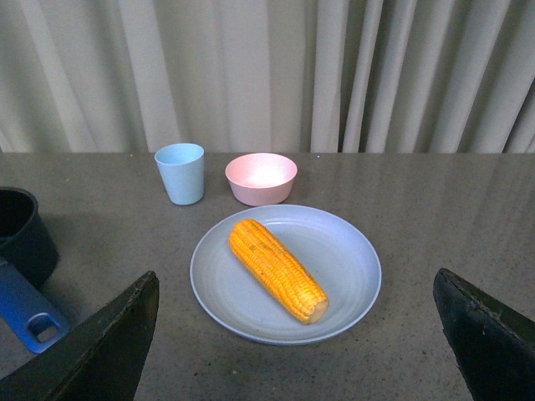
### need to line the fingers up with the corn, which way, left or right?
Left

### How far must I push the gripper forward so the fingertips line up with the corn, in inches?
About 8.7 inches

